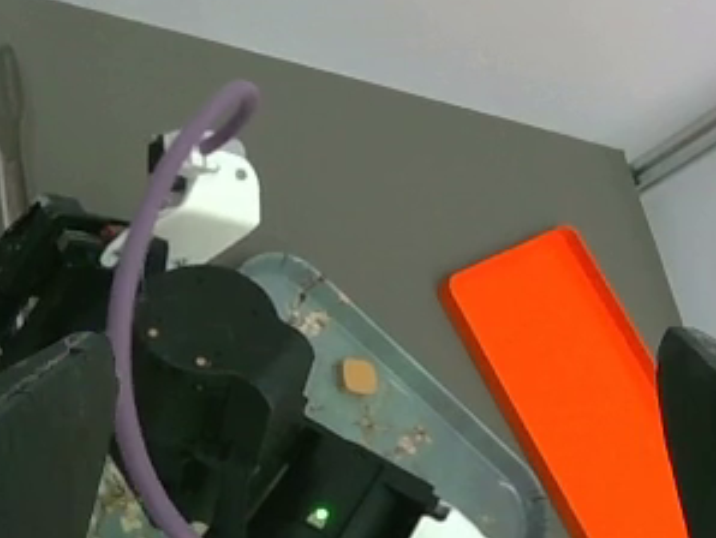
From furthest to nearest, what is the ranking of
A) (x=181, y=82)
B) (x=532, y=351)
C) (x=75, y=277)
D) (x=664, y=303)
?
(x=664, y=303) → (x=532, y=351) → (x=181, y=82) → (x=75, y=277)

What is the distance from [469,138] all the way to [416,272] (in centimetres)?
18.8

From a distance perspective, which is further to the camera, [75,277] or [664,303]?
[664,303]

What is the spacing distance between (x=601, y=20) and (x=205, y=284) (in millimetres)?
576

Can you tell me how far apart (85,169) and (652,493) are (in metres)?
0.549

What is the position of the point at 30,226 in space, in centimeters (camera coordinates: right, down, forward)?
(-15.0, -2.0, 43.2)

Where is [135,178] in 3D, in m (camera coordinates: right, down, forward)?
(-0.154, -0.063, 0.652)

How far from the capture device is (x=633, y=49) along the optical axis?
2.879 ft

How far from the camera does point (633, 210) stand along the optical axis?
1.011 m

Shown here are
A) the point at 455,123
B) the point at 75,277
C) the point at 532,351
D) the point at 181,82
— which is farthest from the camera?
the point at 455,123

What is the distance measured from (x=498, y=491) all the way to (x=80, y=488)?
0.616 m

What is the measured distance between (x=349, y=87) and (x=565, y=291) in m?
0.276

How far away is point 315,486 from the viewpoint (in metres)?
0.400

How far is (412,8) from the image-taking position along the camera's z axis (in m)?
0.763

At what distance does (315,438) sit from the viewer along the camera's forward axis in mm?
417

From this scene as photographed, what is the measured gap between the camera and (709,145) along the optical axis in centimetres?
101.9

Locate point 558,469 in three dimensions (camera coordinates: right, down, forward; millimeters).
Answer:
(164, 163, 770)

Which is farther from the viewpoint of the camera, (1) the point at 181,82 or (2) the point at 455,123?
(2) the point at 455,123

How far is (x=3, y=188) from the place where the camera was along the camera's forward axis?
59.0 centimetres

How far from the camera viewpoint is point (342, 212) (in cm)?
75.3

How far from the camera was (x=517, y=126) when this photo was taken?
3.124ft

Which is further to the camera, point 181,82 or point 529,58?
point 529,58

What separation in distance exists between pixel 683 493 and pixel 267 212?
0.587 metres
